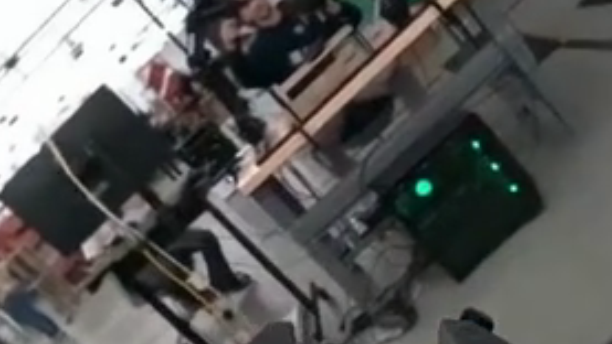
Work out whether the surface at (370, 73) or the surface at (169, 318) is the more distant one.
A) the surface at (370, 73)
B) the surface at (169, 318)
Answer:
B
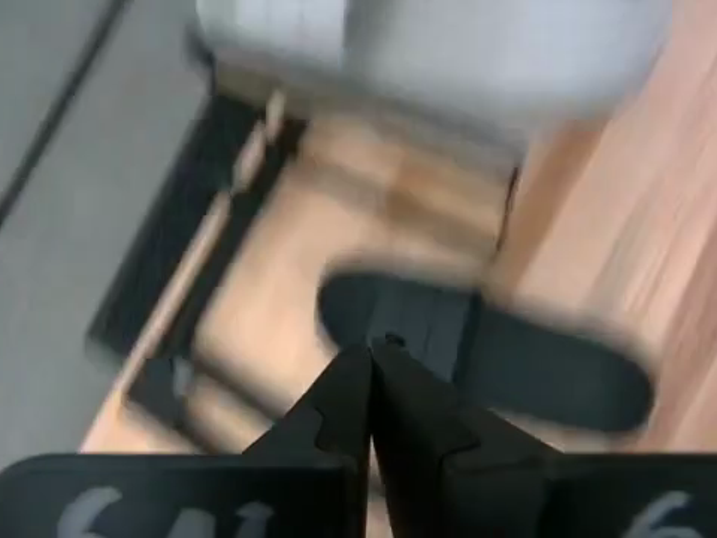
Work out whether the surface at (160, 475) or the surface at (223, 186) is the more distant one.
A) the surface at (160, 475)
B) the surface at (223, 186)
Answer:
B
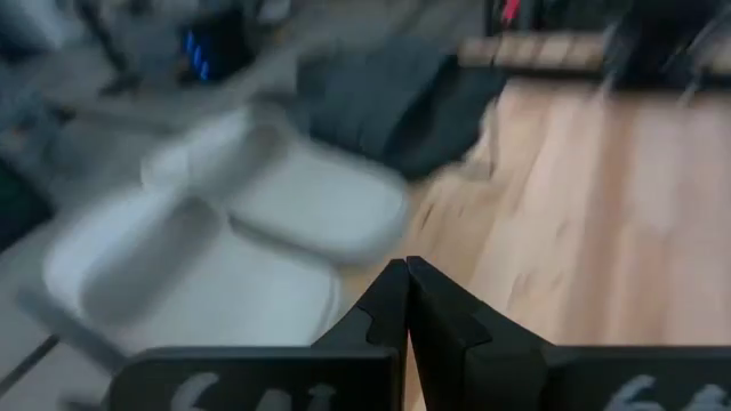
Work out whether the surface at (79, 268) or the surface at (31, 217) is the more distant one.
A) the surface at (79, 268)
B) the surface at (31, 217)
Answer:
B
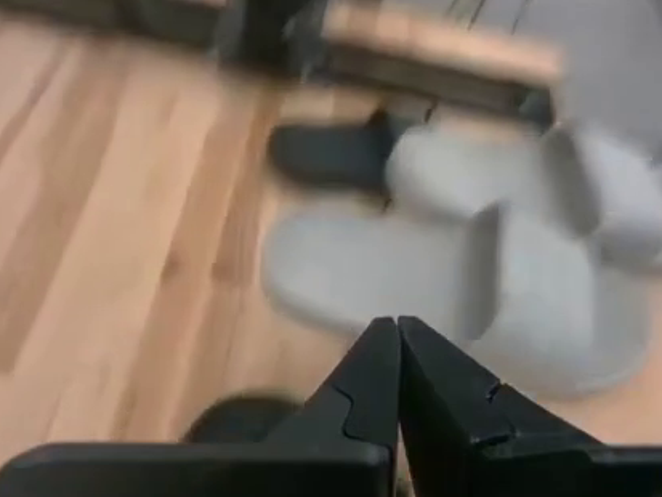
Work out whether the surface at (265, 18) or the surface at (82, 468) is the more distant one.
A) the surface at (265, 18)
B) the surface at (82, 468)
Answer:
A
